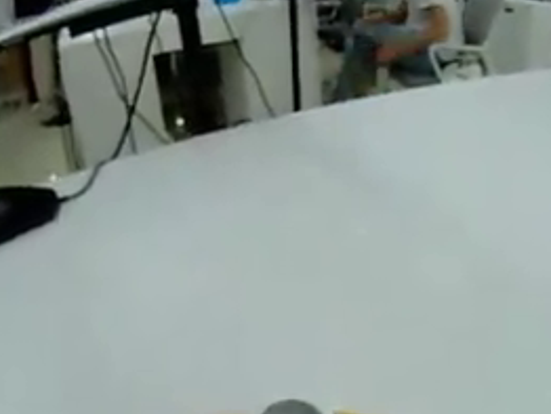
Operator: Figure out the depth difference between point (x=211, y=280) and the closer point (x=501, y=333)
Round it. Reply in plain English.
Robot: Something like 6 centimeters.
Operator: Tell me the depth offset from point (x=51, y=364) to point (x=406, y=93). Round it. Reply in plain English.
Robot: Around 37 centimeters, I think.
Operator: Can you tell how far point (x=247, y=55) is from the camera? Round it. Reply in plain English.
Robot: Its depth is about 191 centimeters.
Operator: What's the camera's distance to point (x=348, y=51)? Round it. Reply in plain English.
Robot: I'd estimate 212 centimeters.
